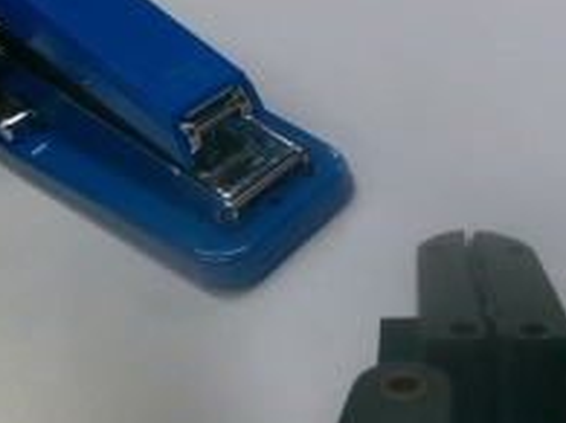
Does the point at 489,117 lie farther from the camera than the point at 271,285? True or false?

True

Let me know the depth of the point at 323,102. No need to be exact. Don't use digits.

Twenty centimetres

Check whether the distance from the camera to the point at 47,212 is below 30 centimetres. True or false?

True

